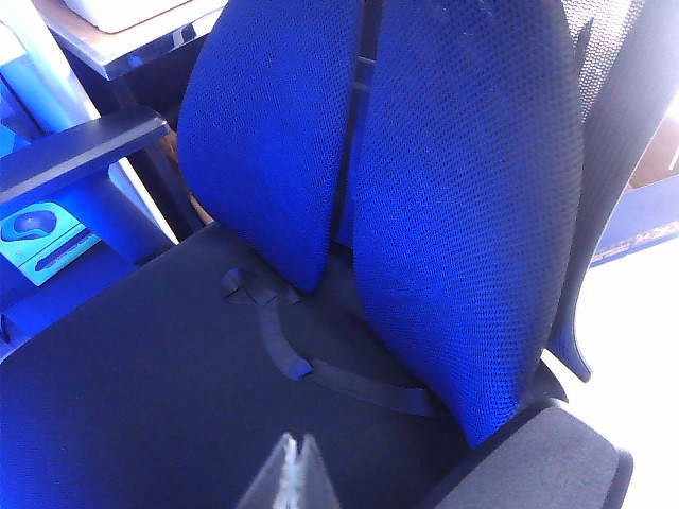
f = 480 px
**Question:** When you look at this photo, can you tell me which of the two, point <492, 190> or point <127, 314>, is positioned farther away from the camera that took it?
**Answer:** Probably point <127, 314>.

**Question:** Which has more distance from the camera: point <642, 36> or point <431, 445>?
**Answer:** Point <431, 445> is the farther one.

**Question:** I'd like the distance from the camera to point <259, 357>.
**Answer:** 526 mm, roughly.

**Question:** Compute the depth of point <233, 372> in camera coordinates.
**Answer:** The depth is 518 mm.

